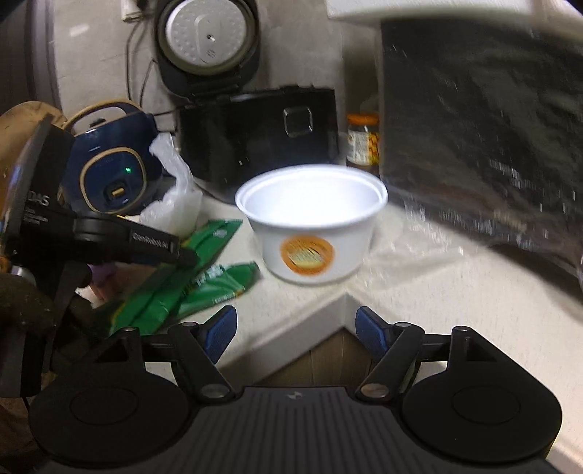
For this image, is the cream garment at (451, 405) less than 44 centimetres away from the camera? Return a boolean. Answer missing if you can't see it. missing
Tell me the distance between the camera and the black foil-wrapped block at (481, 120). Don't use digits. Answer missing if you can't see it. twenty-one centimetres
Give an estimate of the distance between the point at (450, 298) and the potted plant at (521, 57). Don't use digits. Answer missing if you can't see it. missing
